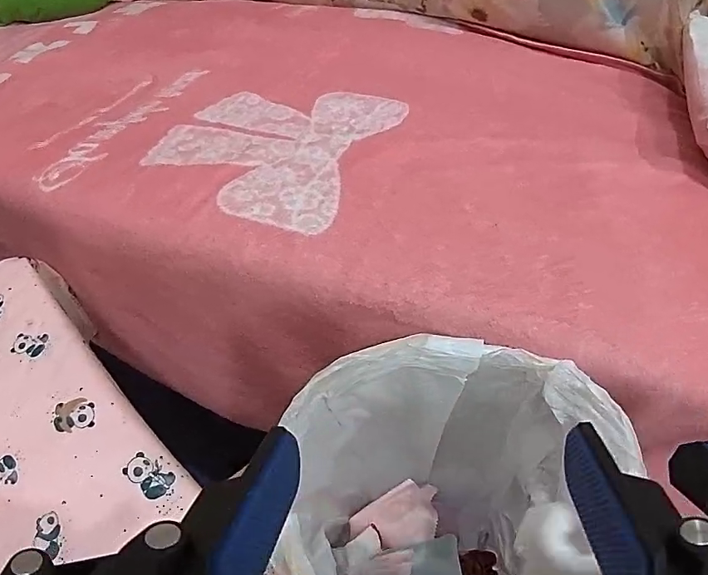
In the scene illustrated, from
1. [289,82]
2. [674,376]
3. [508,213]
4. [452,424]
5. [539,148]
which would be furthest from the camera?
[289,82]

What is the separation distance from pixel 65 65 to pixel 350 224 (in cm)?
59.0

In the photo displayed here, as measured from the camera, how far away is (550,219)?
0.44 meters

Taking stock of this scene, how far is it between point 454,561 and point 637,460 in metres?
0.21

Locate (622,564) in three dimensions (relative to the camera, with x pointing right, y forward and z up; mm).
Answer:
(48, 75, -52)

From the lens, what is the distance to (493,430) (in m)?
0.40

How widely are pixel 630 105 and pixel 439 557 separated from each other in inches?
26.21

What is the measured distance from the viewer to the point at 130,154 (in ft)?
1.54

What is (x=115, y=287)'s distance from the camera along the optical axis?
46.4cm

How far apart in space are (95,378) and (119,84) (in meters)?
0.44

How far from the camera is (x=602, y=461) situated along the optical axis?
97mm

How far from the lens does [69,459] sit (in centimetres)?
29.5

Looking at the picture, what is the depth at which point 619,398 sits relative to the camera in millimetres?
348

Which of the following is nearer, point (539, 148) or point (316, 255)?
point (316, 255)

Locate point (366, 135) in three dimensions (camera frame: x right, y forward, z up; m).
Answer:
(0.010, 0.522, 0.160)

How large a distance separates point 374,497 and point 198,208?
1.005ft

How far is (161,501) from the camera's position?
28.4cm

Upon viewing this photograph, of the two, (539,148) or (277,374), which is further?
(539,148)

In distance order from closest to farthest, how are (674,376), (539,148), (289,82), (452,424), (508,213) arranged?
1. (674,376)
2. (452,424)
3. (508,213)
4. (539,148)
5. (289,82)

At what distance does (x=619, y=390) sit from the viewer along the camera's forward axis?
1.127ft

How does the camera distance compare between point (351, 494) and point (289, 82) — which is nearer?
point (351, 494)

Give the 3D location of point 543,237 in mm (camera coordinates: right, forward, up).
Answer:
(165, 427, 45)

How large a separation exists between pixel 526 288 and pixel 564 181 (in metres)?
0.18
